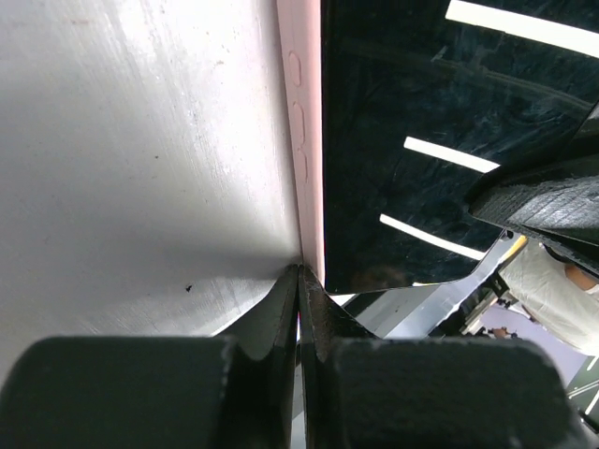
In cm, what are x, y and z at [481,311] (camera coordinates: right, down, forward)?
(130.4, 59.3, 264.8)

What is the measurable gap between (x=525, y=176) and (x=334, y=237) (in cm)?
6.0

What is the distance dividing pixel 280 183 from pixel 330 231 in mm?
28

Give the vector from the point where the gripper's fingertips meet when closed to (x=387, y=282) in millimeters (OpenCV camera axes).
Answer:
(37, 4, 3)

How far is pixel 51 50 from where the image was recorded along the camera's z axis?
0.159 feet

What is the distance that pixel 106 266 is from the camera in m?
0.079

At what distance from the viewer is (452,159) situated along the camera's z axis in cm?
10.5

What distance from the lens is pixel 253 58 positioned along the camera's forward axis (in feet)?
0.233

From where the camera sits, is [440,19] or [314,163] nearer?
[440,19]

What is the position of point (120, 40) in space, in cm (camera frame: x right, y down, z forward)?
(-2.7, -2.8, 5.3)

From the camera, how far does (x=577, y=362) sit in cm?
320.7

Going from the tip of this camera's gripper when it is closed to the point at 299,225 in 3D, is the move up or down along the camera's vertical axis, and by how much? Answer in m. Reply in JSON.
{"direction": "up", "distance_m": 0.019}

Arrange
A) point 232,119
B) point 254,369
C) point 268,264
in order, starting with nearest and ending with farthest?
1. point 254,369
2. point 232,119
3. point 268,264

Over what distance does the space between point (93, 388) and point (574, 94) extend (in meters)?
0.114

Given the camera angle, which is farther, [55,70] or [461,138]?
[461,138]

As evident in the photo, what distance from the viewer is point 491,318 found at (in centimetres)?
267.8

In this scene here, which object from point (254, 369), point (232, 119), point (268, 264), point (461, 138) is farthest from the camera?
point (268, 264)

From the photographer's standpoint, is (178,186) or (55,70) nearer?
(55,70)

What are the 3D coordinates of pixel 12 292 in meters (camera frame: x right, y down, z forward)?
(-0.054, 0.012, 0.068)

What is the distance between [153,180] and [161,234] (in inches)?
0.61

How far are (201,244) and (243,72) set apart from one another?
0.045m

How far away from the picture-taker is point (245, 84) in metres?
0.074

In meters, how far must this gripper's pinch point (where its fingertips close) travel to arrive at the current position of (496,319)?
2.977

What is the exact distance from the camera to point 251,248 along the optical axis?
0.113 metres

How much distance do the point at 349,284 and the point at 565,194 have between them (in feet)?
0.261

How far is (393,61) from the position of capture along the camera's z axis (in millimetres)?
82

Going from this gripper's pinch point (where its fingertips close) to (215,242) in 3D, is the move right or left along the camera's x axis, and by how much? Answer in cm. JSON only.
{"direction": "left", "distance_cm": 2.2}
